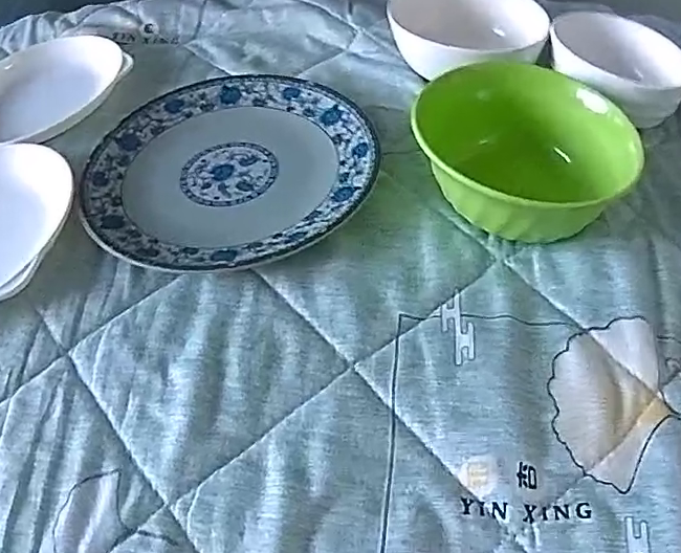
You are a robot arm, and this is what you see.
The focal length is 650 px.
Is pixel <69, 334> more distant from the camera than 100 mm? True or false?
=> true
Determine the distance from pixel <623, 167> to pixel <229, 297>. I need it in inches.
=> Approximately 8.7 in.
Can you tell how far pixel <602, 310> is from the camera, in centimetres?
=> 30.9 cm.
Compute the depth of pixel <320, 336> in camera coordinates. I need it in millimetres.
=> The depth is 308 mm.
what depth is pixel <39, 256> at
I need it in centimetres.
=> Approximately 33.2 cm.
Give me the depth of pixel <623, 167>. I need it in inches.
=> Roughly 12.7 in.
